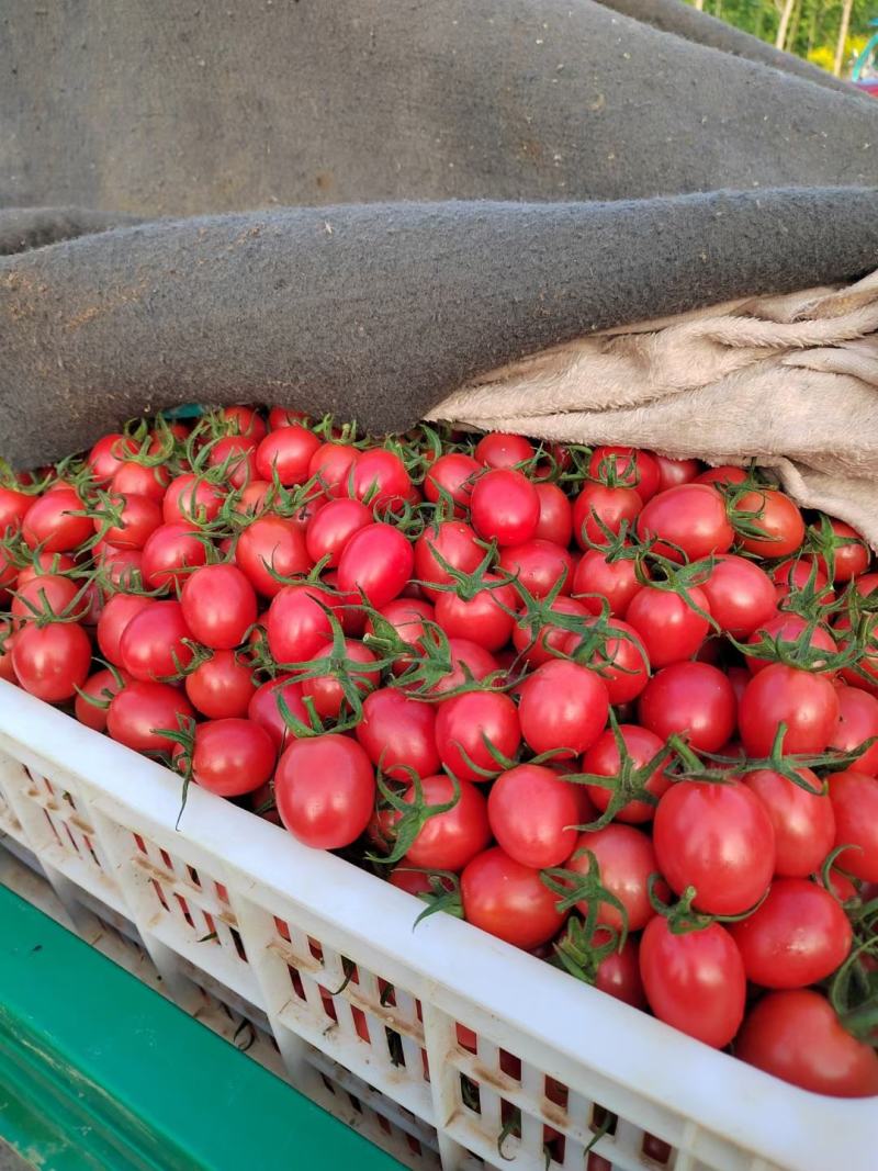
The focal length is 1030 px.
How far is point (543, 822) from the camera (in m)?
0.26
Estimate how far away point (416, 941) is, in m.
0.25
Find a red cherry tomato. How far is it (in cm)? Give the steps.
Location: (716, 844)
Opposite edges: (682, 781), (749, 909)
Span in pixels = √((749 - 682)² + (909 - 781)²) = 144 px
Real span ≈ 3.4 cm
Distance from the camera = focal length × real span / span in pixels = 1030 × 3.4 / 144 = 24.3 cm
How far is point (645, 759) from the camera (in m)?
0.28
